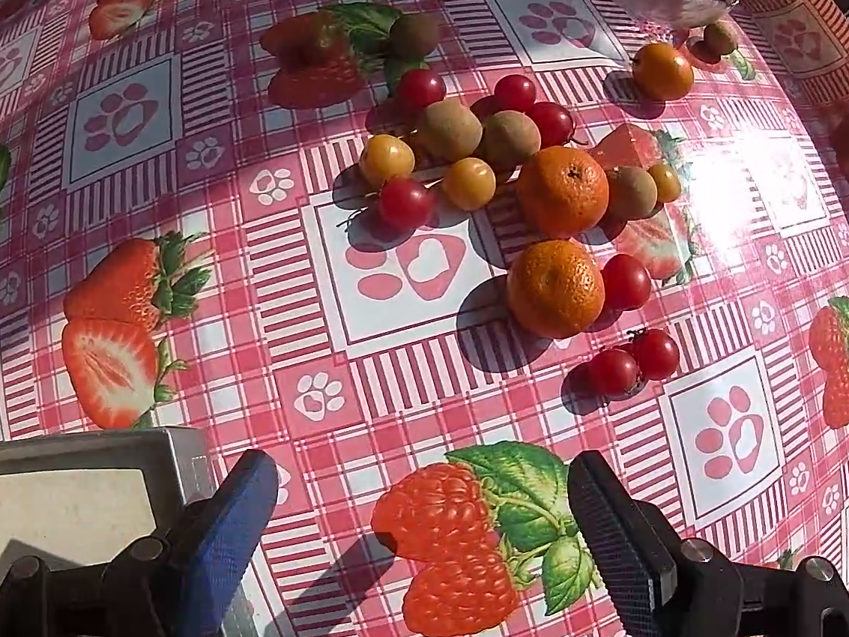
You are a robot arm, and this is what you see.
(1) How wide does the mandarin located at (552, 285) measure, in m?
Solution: 0.037 m
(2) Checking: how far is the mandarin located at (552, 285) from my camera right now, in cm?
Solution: 16.0 cm
